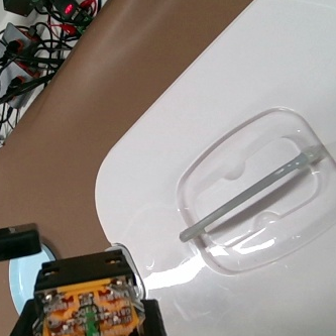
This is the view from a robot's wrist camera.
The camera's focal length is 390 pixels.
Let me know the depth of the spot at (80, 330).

Depth: 12.0cm.

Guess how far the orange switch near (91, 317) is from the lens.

It's about 12.3cm away.

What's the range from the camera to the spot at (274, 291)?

The depth is 28.7cm.

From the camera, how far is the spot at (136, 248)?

Estimated at 36.6cm.

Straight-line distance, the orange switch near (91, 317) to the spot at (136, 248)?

Estimated: 24.5cm.

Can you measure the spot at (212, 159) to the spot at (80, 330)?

It's about 21.7cm.

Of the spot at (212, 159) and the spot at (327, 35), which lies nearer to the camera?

The spot at (327, 35) is closer to the camera.

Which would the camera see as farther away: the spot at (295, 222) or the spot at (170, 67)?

Farther: the spot at (170, 67)

